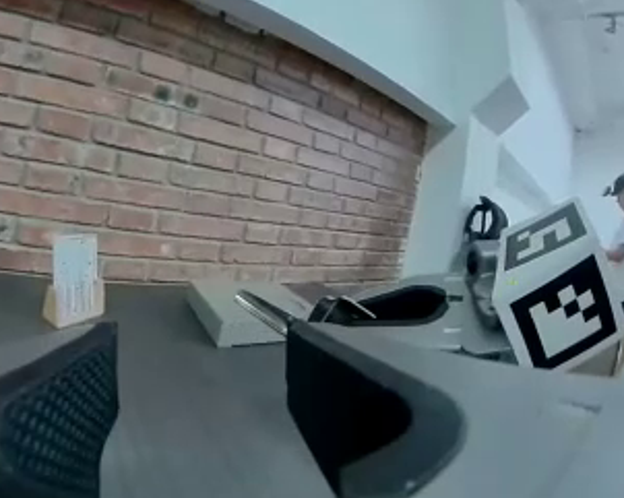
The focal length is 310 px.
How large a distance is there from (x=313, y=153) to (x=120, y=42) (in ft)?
1.977

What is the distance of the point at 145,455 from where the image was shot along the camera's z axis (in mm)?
263

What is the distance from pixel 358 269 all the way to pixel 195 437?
93.3 cm

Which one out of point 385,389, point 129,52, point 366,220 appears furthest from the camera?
point 366,220

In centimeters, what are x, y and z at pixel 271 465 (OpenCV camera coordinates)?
(-2.8, 23.4, 31.8)

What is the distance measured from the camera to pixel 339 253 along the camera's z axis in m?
1.098

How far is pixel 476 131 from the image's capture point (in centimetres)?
126.2

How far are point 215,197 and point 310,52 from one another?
0.470 metres

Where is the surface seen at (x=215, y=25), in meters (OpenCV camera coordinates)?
(-0.198, -0.526, 0.591)

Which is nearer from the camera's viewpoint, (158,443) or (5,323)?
(158,443)

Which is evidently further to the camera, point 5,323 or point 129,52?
point 129,52

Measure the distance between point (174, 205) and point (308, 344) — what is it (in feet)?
2.133

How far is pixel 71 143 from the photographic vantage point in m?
0.457

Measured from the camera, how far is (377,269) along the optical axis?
128.3cm

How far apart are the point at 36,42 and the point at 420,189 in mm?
1412

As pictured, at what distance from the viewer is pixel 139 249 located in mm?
623

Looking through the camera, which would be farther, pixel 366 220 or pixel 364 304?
pixel 366 220

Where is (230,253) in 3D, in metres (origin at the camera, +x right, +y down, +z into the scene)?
(-0.206, 0.015, 0.795)

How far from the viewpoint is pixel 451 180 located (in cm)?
127.4

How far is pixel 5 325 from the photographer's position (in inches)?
12.34

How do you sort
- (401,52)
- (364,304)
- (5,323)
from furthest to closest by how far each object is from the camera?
(401,52) > (5,323) > (364,304)

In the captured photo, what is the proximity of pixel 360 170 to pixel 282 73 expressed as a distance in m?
0.439

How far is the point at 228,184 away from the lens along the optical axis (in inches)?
28.94
